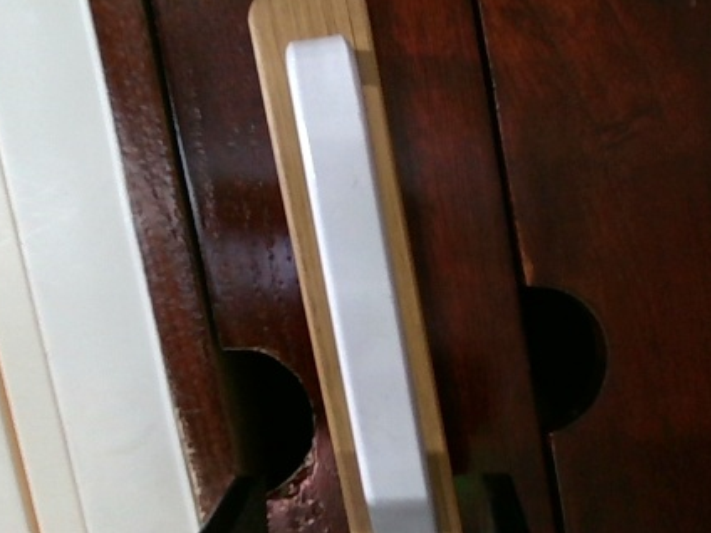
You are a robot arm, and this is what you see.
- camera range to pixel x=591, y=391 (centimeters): 17
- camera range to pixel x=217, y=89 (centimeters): 16
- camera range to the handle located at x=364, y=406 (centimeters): 14
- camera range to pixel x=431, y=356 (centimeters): 17
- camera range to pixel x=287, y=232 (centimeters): 16
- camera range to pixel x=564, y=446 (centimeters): 17
